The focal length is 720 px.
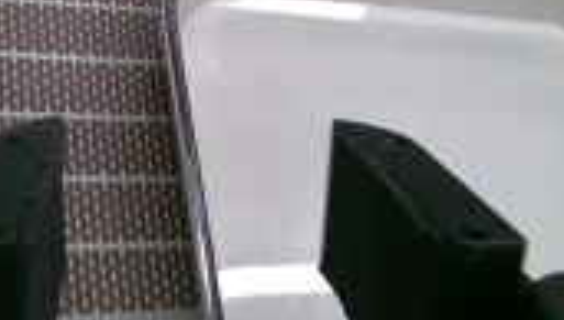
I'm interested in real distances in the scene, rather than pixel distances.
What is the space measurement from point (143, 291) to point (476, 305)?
68 millimetres

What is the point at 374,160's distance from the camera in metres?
0.090

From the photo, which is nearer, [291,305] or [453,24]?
[291,305]

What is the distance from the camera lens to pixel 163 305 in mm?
129

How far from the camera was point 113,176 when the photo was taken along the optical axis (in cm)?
13.3

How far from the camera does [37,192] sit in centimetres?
7.7

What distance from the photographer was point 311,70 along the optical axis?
0.167 meters

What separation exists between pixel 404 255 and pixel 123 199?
0.066 meters

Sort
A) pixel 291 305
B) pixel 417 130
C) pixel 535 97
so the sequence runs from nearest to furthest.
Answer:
pixel 291 305
pixel 417 130
pixel 535 97

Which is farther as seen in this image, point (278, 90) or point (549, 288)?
point (278, 90)

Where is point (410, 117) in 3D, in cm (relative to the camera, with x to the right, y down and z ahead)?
(2.9, -1.0, 17.7)

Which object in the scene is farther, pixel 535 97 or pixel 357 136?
pixel 535 97

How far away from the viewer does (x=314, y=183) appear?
0.156 meters

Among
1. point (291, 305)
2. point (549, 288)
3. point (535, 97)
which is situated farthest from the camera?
point (535, 97)

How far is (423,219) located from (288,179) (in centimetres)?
7.5

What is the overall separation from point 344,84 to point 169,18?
0.169ft

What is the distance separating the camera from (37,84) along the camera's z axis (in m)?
0.132

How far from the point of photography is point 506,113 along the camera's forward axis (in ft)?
0.635

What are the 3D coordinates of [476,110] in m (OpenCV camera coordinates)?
(0.046, -0.012, 0.189)

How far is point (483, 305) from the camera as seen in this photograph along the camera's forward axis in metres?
0.077

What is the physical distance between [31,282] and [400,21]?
0.446ft

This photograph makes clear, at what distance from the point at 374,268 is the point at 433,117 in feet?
0.321

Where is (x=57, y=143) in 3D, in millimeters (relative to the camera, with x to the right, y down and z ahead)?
(-30, -2, 93)
